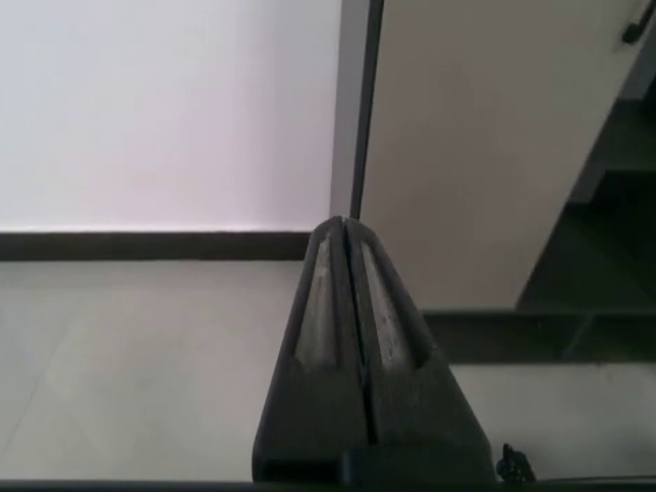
From this vantage point, how far off is pixel (x=413, y=279)? Give it in cm.
Around 45.0 cm.
What's the difference between how far pixel (x=58, y=361) is and how far pixel (x=511, y=163) is from the camera? Give it in cm.
The gap is 16.2 cm.
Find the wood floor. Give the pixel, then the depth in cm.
I don't see any wood floor in this image.
At which pixel can you see a can, and how far away, in cm?
This image doesn't seem to have a can in it.
